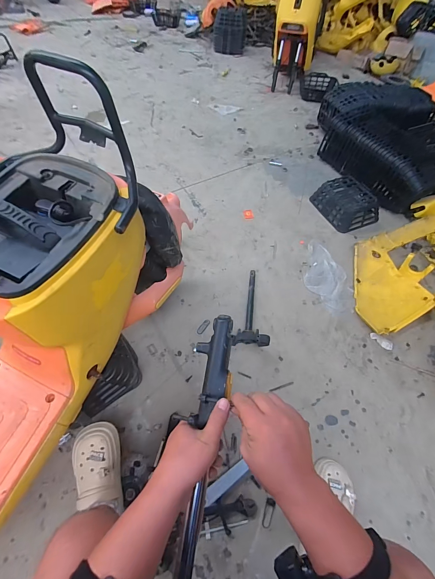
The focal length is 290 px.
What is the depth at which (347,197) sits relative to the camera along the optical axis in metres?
1.45

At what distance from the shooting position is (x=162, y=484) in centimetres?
34.1

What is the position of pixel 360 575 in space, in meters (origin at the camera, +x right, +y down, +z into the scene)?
(0.146, 0.292, 0.292)

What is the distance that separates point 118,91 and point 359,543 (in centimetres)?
282.4

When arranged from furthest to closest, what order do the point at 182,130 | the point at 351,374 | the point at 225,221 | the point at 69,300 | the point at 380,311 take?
the point at 182,130
the point at 225,221
the point at 380,311
the point at 351,374
the point at 69,300

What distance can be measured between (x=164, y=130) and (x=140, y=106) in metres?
0.38

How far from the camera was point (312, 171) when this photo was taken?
178.5 centimetres

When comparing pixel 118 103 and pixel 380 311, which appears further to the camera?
pixel 118 103

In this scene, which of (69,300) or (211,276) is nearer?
(69,300)

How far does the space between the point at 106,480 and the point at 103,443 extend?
8.9cm

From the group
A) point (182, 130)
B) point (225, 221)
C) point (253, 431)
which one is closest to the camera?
point (253, 431)

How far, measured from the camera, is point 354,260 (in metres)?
1.33

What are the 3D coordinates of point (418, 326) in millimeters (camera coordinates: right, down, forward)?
(811, 152, 1157)

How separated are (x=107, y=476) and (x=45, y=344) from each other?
41.0cm

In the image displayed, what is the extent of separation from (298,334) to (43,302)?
893 millimetres

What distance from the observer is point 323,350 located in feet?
3.54

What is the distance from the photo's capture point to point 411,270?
50.88 inches

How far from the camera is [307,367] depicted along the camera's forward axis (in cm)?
104.2

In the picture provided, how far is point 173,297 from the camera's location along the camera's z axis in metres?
1.19

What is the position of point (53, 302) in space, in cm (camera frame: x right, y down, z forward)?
(-28.5, 2.3, 49.8)

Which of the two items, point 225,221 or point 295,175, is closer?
point 225,221

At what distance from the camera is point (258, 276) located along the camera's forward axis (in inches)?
50.35

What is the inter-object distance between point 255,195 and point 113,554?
158.0 centimetres
